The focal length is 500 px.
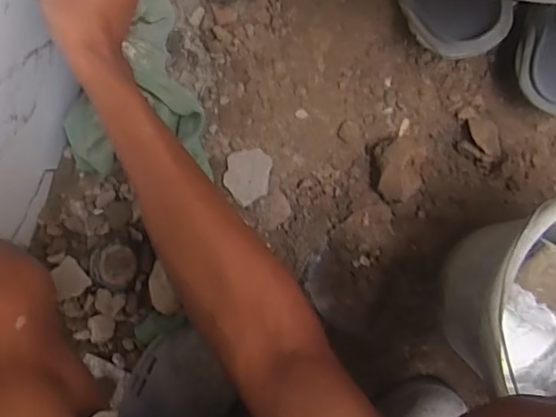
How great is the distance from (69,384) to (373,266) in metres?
0.379

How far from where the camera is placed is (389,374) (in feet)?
1.960

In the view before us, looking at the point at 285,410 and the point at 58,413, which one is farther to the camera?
the point at 285,410

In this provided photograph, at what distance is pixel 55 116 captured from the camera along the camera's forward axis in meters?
0.534

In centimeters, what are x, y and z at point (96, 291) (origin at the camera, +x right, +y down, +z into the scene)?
(-21.8, 9.8, 59.0)

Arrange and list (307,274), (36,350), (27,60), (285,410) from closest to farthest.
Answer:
(36,350), (285,410), (27,60), (307,274)

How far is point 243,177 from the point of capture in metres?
0.603

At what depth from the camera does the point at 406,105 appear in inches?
24.05

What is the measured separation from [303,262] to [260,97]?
20.4 centimetres

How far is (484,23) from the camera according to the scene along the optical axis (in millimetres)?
514

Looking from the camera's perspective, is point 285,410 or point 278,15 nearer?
point 285,410

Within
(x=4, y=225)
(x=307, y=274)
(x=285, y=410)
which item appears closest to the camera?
(x=285, y=410)

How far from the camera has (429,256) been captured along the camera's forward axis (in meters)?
0.571

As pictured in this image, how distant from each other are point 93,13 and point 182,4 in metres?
0.225

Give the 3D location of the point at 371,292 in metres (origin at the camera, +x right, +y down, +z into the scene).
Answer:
(0.104, 0.093, 0.578)

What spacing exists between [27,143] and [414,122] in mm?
441

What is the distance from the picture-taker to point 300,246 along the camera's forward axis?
60.3cm

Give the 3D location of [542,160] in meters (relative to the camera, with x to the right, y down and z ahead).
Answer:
(0.304, -0.058, 0.594)

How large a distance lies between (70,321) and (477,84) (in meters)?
0.559

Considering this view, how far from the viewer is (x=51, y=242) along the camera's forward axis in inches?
22.52

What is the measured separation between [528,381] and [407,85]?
14.08 inches

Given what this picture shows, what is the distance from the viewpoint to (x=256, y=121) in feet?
1.969
